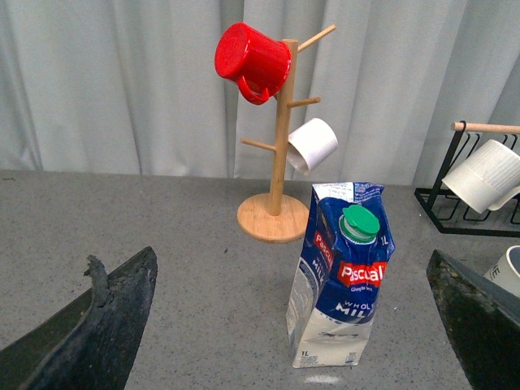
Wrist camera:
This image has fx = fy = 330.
Input: Forward distance along the approach axis, fingertips to the cup seen at (509, 272), in millimetres?
Output: About 206 mm.
Input: What lateral and vertical jog brings the TCP onto the line toward the cup seen at (509, 272), in millimetres?
Output: Right 284 mm, down 196 mm.
